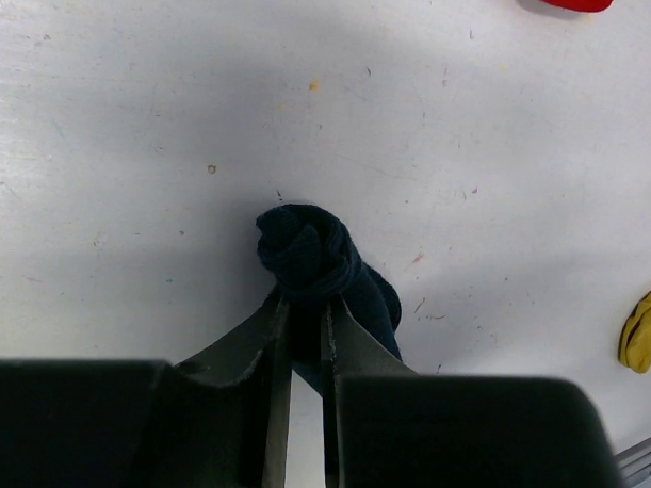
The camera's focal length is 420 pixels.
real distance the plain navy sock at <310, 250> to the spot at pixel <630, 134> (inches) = 9
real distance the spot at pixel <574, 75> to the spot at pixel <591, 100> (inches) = 1
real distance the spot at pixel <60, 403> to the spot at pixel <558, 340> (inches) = 13
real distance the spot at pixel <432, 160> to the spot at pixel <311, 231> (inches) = 3
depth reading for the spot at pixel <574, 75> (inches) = 8
